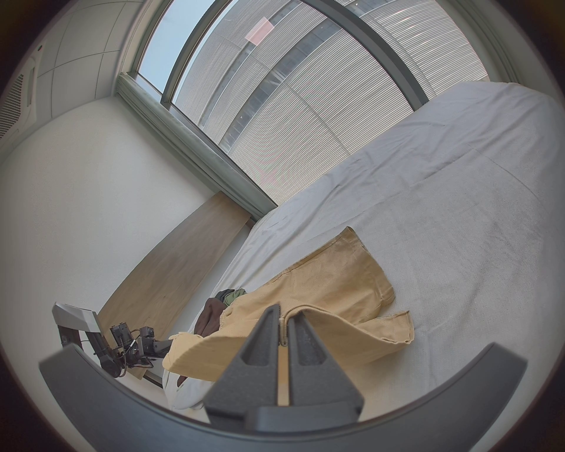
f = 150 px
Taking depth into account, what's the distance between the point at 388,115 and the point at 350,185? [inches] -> ~27.0in
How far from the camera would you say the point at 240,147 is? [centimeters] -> ~118.5cm
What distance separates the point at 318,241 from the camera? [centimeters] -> ~45.8cm
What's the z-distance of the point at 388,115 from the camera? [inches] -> ~27.7in
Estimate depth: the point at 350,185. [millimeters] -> ~564mm
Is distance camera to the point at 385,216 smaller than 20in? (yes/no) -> yes
